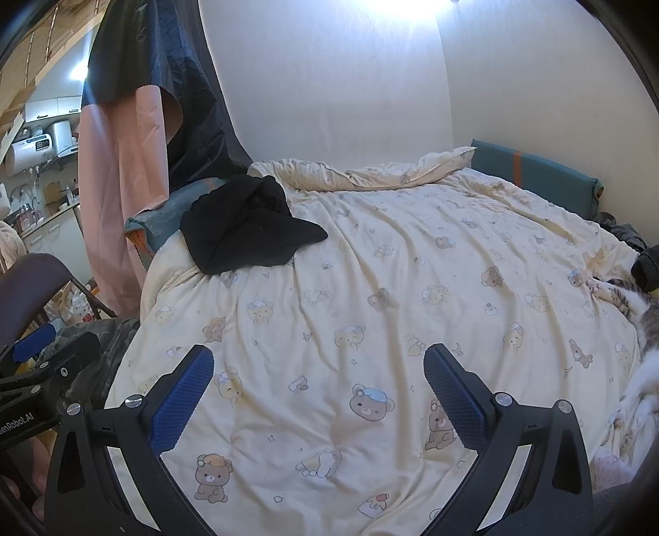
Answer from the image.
The depth at the spot at [495, 301] is 36 centimeters.
From the look of it, the spot at [496, 173] is 97 centimeters from the camera.
As for the spot at [337, 408] and the spot at [153, 239], the farther away is the spot at [153, 239].
The direct distance between the spot at [192, 432] and the spot at [495, 301] works out to 51 centimeters.
Of the spot at [433, 160] and the spot at [192, 432], the one nearer the lens is the spot at [192, 432].
The estimated depth of the spot at [260, 220] from the camera is 61 centimeters.
